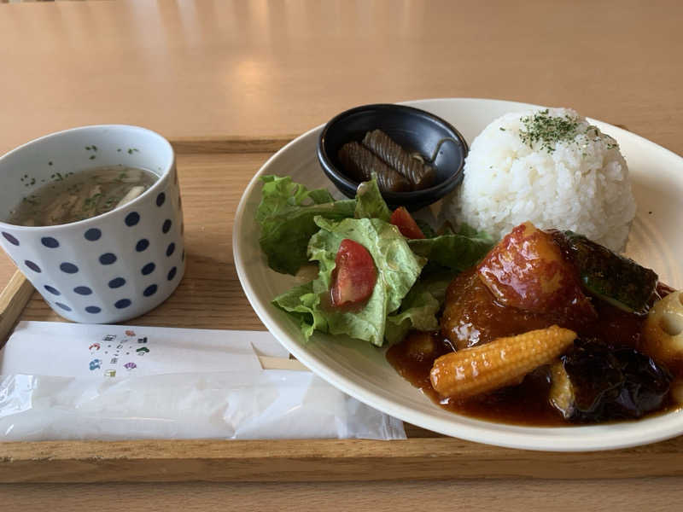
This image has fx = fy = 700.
Determine whether the rice ball mound at 546,178 is narrower than 22 cm. (yes/no)
yes
What would you say the width of the baby corn at 497,361 is? Answer in cm.
roughly 2.0 cm
In the real world, how long is the tomato slice at 353,275? Answer in cm.
roughly 3.3 cm
how long the fried eggplant piece at 606,383 in real life
Answer in cm.
roughly 5.3 cm
longest dimension the baby corn at 497,361
Answer in cm.
roughly 6.9 cm
Length of the straight line joining the rice ball mound at 546,178 and the green lettuce leaf at 382,293? Answer in cm.
roughly 13.0 cm
What's the fried eggplant piece at 606,383's width? Answer in cm.
roughly 3.3 cm
Of the fried eggplant piece at 606,383 and the green lettuce leaf at 382,293, which has the smaller depth?
the fried eggplant piece
